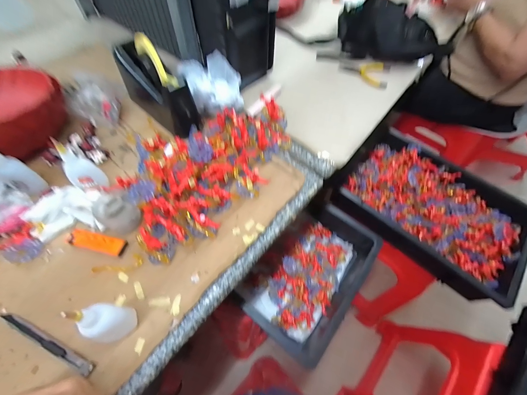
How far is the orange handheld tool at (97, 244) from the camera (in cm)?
33.0
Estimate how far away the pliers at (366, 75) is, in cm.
59.3
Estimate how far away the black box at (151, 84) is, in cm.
43.8
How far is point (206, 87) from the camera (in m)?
0.435
